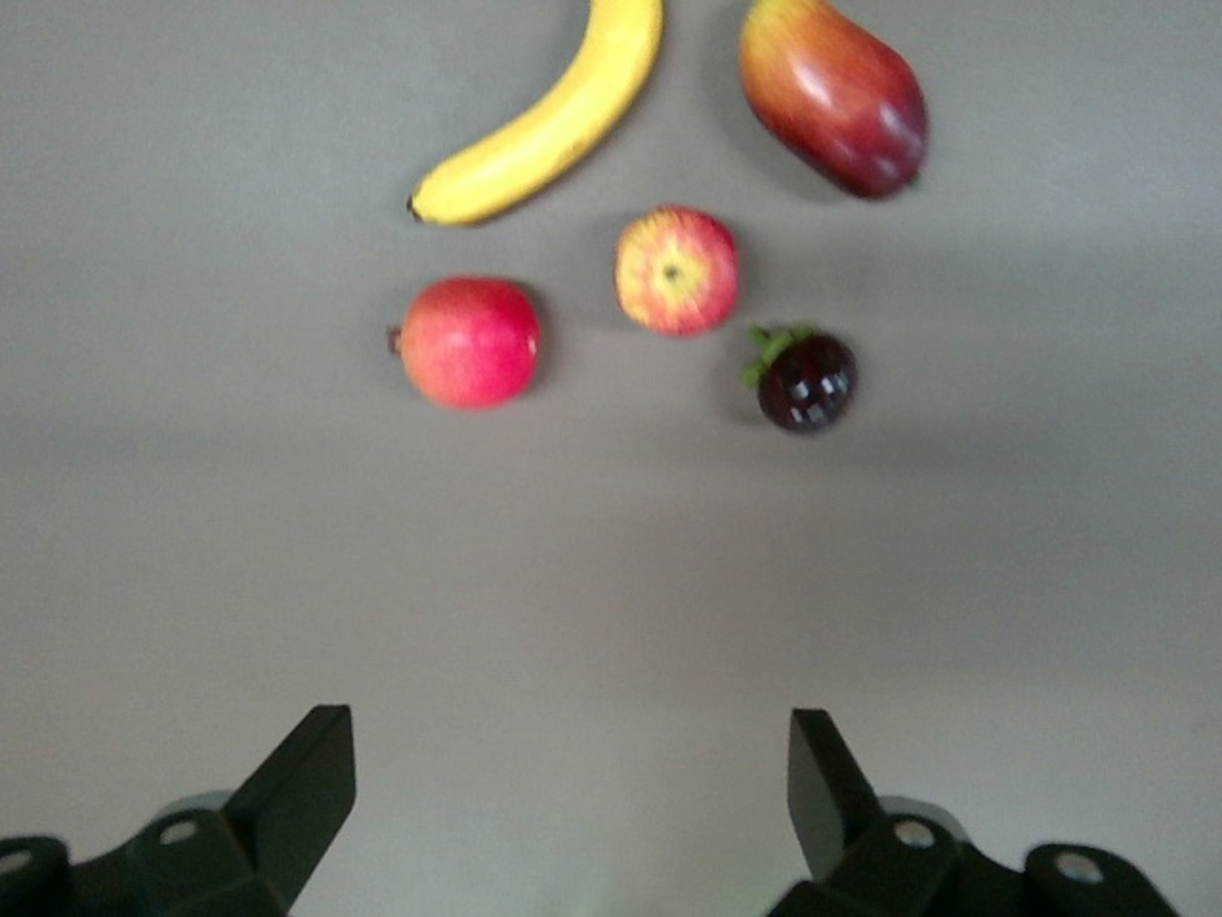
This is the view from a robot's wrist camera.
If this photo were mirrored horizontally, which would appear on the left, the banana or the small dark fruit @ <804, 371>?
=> The small dark fruit.
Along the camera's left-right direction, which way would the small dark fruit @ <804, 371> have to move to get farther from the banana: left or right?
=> Right.
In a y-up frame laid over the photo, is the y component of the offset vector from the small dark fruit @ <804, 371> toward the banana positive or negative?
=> Positive.
